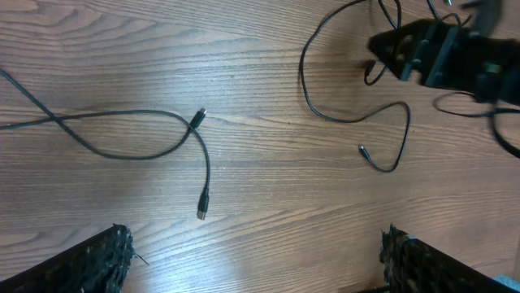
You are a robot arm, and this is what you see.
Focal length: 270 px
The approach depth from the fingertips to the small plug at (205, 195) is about 0.265 meters.
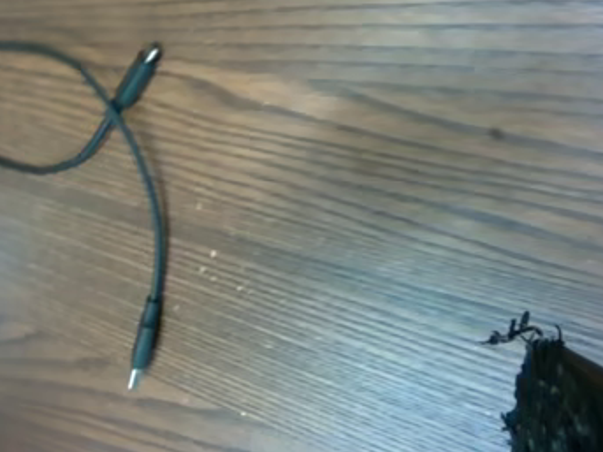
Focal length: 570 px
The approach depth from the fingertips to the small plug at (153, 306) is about 0.151 meters.
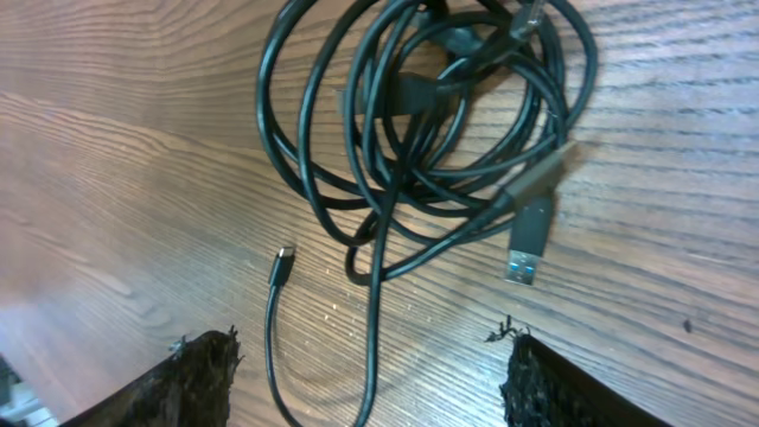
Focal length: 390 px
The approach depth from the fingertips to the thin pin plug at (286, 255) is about 0.145 meters.
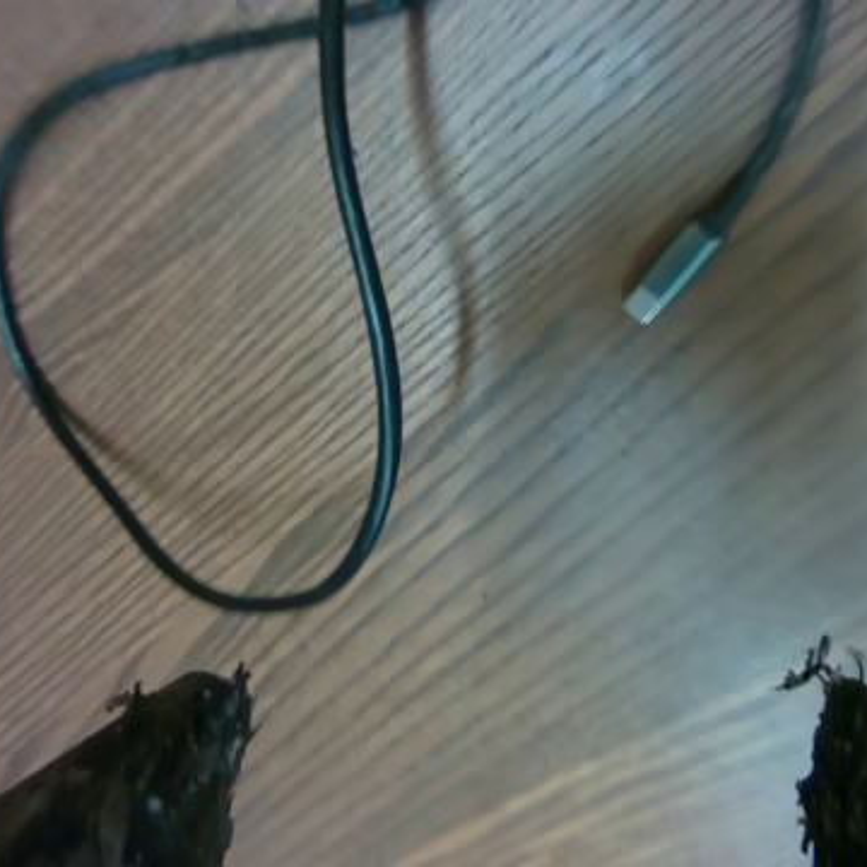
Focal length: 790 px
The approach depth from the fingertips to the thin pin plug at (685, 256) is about 0.130 meters.
